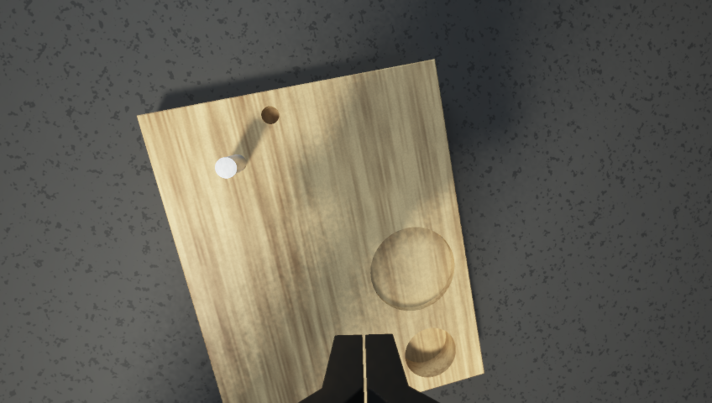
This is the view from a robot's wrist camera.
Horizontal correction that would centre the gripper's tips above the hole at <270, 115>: 0.095 m
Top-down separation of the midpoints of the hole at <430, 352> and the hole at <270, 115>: 0.153 m
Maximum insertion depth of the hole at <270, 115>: 0.010 m
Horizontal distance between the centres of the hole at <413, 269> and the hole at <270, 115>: 0.107 m
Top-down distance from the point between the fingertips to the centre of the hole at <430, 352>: 0.063 m
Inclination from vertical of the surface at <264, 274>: 90 degrees
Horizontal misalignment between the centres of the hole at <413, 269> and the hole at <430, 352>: 0.050 m
